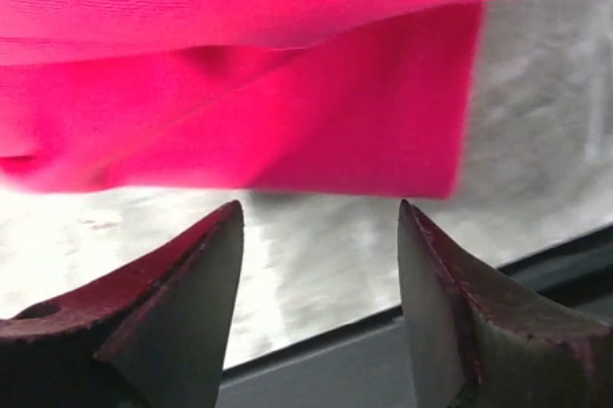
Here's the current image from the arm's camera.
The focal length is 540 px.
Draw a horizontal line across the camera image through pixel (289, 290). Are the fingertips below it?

no

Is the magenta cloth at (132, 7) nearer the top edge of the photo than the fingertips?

yes

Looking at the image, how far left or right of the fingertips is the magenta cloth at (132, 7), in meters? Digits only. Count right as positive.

-0.04

